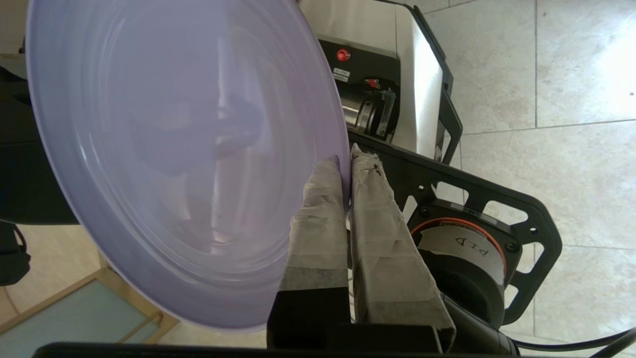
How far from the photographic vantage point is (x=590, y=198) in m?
0.798

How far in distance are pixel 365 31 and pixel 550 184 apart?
0.620 meters

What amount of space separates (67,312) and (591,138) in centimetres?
269.5

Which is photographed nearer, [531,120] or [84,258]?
[531,120]

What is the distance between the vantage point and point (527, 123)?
31.76 inches

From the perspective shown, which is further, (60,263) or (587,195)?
(60,263)

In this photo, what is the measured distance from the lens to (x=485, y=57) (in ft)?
2.624

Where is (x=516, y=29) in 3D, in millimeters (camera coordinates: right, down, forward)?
(465, -357, 751)

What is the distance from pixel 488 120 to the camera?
0.848 m

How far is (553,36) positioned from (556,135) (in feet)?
0.759

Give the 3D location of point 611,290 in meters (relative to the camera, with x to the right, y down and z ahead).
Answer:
(0.777, 0.292, 0.846)

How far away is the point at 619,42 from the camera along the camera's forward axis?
676 millimetres

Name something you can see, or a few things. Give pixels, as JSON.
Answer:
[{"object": "lilac plate", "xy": [183, 149]}]

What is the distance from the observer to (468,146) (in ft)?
2.937

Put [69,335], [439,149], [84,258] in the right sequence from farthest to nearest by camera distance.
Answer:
[84,258] → [69,335] → [439,149]

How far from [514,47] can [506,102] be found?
129 millimetres

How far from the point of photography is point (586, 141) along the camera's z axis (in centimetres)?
76.2

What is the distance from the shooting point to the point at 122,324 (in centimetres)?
193.7
